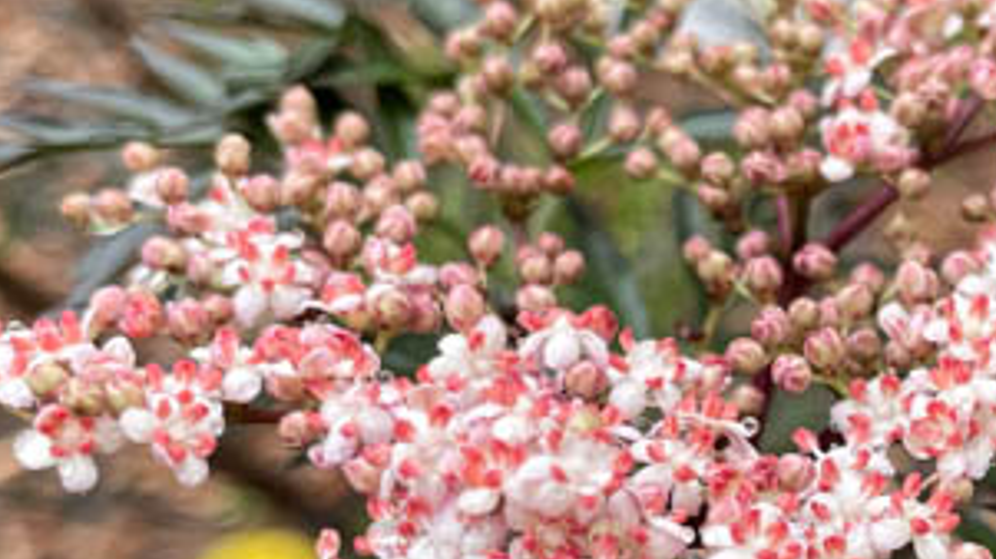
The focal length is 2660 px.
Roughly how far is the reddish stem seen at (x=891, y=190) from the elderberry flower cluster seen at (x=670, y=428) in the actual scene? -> 2.0in
